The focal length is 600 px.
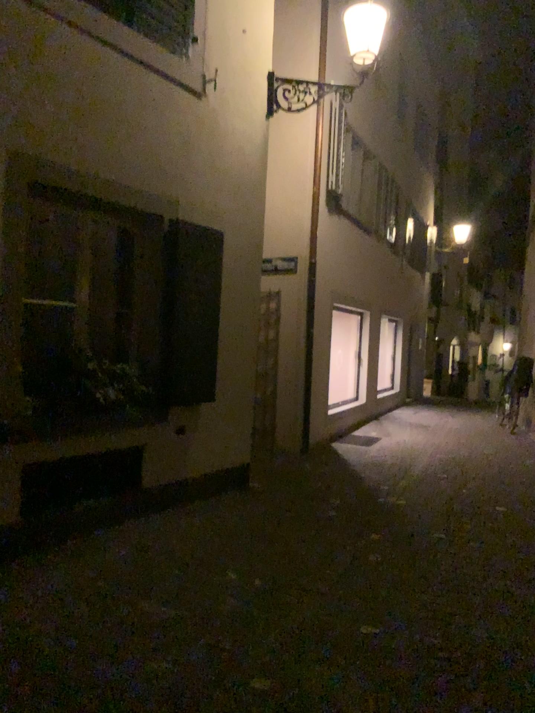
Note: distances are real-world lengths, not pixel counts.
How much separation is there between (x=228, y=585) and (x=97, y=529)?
3.90 feet

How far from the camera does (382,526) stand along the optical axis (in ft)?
15.8

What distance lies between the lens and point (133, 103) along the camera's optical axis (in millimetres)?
4484

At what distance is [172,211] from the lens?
16.1 ft

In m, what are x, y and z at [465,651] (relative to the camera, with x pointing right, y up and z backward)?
(1.02, -1.55, -3.05)

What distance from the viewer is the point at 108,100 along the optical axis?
4.28 m

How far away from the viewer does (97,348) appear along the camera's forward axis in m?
4.23

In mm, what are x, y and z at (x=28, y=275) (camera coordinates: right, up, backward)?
(-1533, 469, -3840)

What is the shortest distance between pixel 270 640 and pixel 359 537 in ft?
5.38

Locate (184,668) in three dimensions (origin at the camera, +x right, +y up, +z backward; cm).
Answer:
(-39, -150, -281)

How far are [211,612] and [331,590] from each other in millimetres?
805

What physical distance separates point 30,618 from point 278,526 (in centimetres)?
211

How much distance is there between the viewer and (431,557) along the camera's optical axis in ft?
14.0

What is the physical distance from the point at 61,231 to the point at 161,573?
2.38 metres

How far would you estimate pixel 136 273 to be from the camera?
479 centimetres

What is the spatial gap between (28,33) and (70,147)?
70cm

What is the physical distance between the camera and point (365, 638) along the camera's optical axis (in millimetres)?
3164

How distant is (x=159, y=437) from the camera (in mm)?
4906
